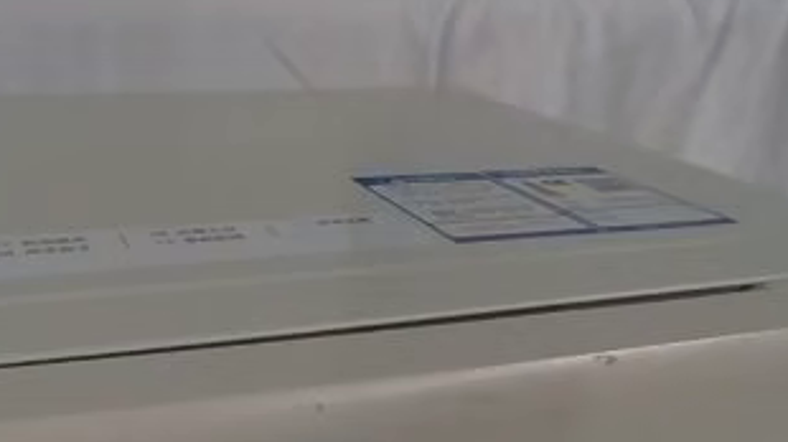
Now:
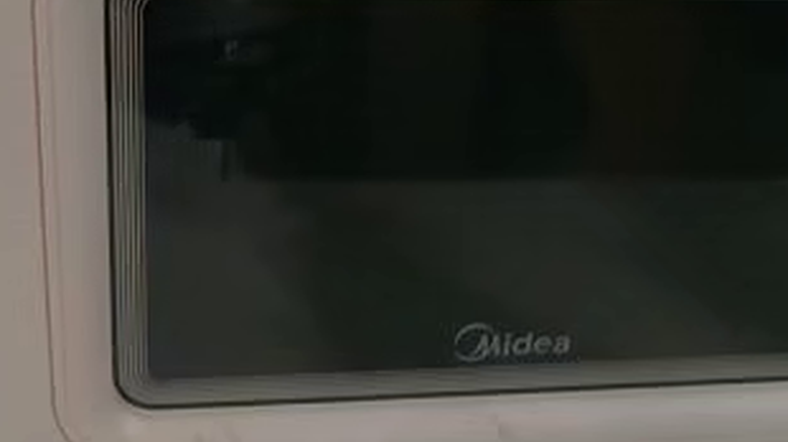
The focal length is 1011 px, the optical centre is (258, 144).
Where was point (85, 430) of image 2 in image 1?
out of view
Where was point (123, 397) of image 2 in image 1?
out of view
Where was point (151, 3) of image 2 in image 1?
out of view
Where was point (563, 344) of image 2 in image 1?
out of view
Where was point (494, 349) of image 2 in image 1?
out of view
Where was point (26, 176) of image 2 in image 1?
out of view
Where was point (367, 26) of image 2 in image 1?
out of view
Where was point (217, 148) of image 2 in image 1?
out of view
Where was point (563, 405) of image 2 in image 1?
out of view
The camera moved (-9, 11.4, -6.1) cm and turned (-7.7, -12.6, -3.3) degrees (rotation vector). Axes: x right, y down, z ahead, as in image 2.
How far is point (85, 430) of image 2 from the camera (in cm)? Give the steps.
In image 1: out of view, so can't triangulate
Depth by eye: about 27.5 cm
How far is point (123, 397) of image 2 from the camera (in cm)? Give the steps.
In image 1: out of view, so can't triangulate
Depth by eye: about 27.8 cm
